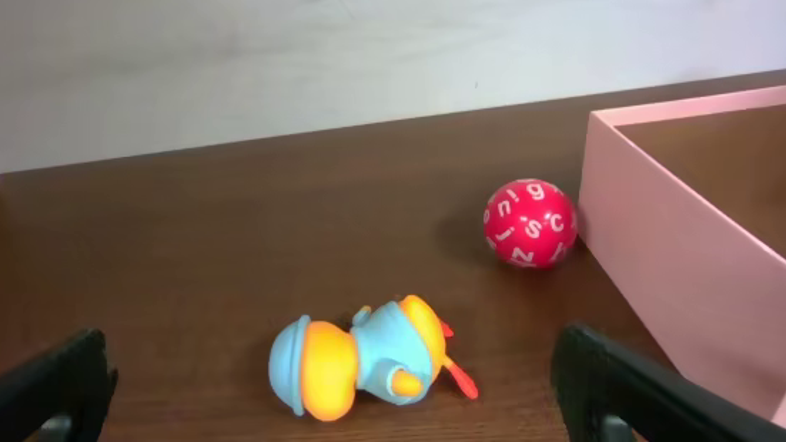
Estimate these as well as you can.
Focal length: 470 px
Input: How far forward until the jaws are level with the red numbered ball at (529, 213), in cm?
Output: Around 20.8 cm.
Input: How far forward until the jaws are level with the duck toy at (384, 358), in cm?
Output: Around 11.2 cm.
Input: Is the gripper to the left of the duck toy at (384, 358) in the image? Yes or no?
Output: Yes.
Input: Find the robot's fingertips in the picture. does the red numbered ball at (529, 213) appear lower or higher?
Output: Higher.
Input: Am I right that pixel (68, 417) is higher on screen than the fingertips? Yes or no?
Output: No.
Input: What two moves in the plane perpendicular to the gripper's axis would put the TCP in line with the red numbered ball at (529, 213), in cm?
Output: 13.3 cm right; 8.4 cm down.
